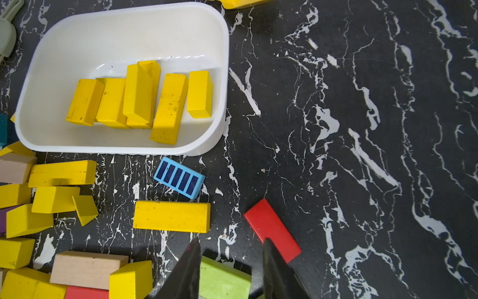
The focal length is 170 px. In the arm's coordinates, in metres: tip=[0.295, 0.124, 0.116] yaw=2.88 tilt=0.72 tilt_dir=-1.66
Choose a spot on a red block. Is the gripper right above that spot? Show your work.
Red block: at (271, 229)
Spot straight below the gripper: (245, 221)
Offset right in the picture ≈ 0.029 m
Offset up in the picture ≈ -0.005 m
Picture right, in the arm's axes = (cos(yaw), sin(yaw)) = (cos(2.88), sin(2.88)) = (-0.966, 0.259)
Picture up, in the arm's axes = (-sin(yaw), cos(yaw)) = (-0.259, -0.966)
Move = offset right × picture right + offset up × picture up = 0.029 × (-0.966, 0.259) + (-0.005) × (-0.259, -0.966) = (-0.027, 0.012) m
Goal = tip + move = (0.295, 0.124) + (-0.027, 0.012) = (0.268, 0.136) m
Distance to move = √((-0.027)² + 0.012²) = 0.030 m
Lined up (within 0.02 m)? 0.030 ≥ 0.02, so no
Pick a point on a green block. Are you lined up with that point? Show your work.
Green block: at (223, 280)
Spot straight below the gripper: (245, 221)
Offset right in the picture ≈ -0.022 m
Offset up in the picture ≈ -0.053 m
Picture right, in the arm's axes = (cos(yaw), sin(yaw)) = (cos(2.88), sin(2.88)) = (-0.966, 0.259)
Picture up, in the arm's axes = (-sin(yaw), cos(yaw)) = (-0.259, -0.966)
Move = offset right × picture right + offset up × picture up = -0.022 × (-0.966, 0.259) + (-0.053) × (-0.259, -0.966) = (0.035, 0.045) m
Goal = tip + move = (0.295, 0.124) + (0.035, 0.045) = (0.330, 0.169) m
Distance to move = √(0.035² + 0.045²) = 0.057 m
Lined up (within 0.02 m)? 0.057 ≥ 0.02, so no
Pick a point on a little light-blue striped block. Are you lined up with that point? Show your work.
Little light-blue striped block: at (179, 177)
Spot straight below the gripper: (245, 221)
Offset right in the picture ≈ -0.078 m
Offset up in the picture ≈ 0.046 m
Picture right, in the arm's axes = (cos(yaw), sin(yaw)) = (cos(2.88), sin(2.88)) = (-0.966, 0.259)
Picture up, in the arm's axes = (-sin(yaw), cos(yaw)) = (-0.259, -0.966)
Move = offset right × picture right + offset up × picture up = -0.078 × (-0.966, 0.259) + 0.046 × (-0.259, -0.966) = (0.063, -0.065) m
Goal = tip + move = (0.295, 0.124) + (0.063, -0.065) = (0.358, 0.059) m
Distance to move = √(0.063² + (-0.065)²) = 0.091 m
Lined up (within 0.02 m)? 0.091 ≥ 0.02, so no
